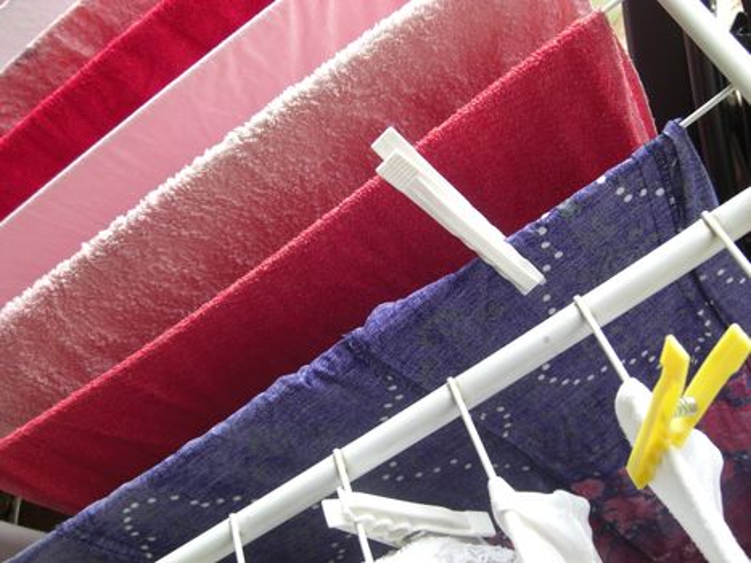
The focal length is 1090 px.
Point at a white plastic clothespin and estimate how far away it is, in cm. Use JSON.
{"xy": [402, 518], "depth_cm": 44.6}
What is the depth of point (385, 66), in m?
0.470
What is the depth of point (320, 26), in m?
0.508
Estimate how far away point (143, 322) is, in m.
0.512
